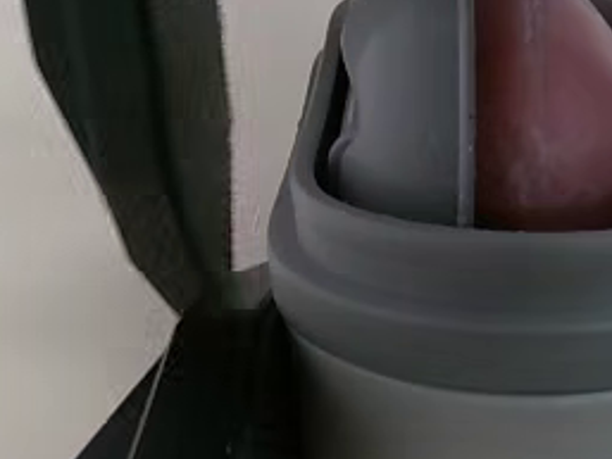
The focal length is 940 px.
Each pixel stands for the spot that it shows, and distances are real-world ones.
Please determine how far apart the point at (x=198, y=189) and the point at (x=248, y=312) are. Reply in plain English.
The distance is about 1.2 cm.
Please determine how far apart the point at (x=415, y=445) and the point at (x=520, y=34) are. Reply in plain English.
The distance is about 3.5 cm.
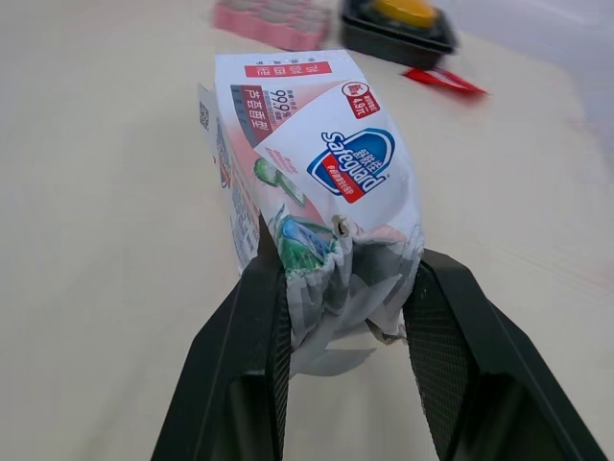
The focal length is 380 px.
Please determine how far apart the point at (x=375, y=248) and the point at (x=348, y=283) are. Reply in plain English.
The distance is about 0.9 cm.
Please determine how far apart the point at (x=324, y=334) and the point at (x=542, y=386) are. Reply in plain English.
The distance is about 4.3 cm.
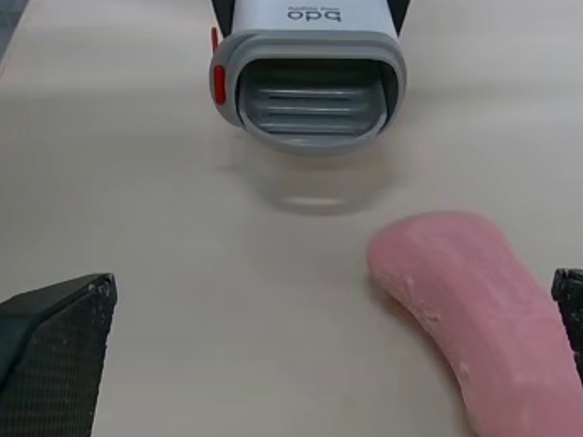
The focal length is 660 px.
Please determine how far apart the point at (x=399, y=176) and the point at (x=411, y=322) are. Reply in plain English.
The distance is about 7.4 cm.
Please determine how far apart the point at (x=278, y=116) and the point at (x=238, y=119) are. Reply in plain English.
The distance is about 1.4 cm.
